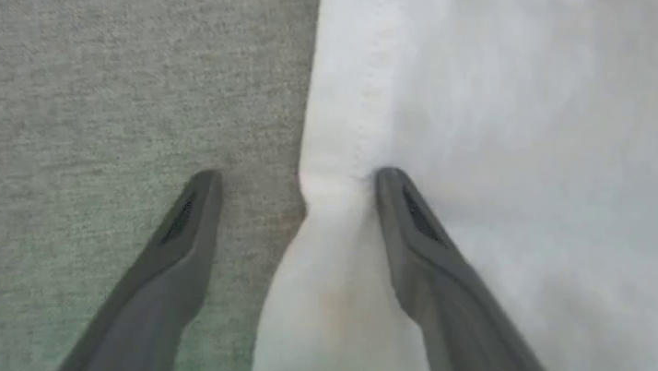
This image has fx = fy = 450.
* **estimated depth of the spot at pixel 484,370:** 2.6 in
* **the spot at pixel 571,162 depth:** 4.0 in
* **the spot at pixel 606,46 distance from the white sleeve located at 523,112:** 0.9 in
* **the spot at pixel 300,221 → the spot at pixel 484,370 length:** 1.8 in
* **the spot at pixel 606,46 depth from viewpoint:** 4.0 in
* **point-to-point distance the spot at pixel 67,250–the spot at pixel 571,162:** 4.3 in
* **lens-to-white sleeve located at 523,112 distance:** 4.0 in
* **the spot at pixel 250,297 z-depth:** 3.8 in
